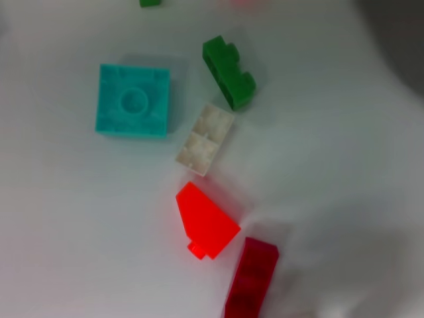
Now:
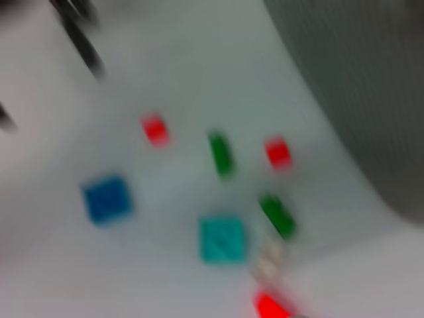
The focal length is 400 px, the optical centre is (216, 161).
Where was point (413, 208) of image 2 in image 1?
out of view
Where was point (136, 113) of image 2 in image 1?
out of view
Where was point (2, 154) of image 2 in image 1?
out of view
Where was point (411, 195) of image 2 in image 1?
out of view
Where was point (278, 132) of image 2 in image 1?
out of view
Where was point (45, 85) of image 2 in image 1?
out of view
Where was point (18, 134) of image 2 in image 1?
out of view
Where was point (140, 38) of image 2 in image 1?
out of view
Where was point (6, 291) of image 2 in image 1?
out of view
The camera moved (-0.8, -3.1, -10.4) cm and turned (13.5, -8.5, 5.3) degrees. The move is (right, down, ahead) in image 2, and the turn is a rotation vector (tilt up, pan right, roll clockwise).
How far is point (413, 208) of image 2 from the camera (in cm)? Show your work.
Same point in image 1: out of view, so can't triangulate
Depth ≈ 26.2 cm
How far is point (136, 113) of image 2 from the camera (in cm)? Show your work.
Same point in image 1: out of view, so can't triangulate
Depth ≈ 34.4 cm
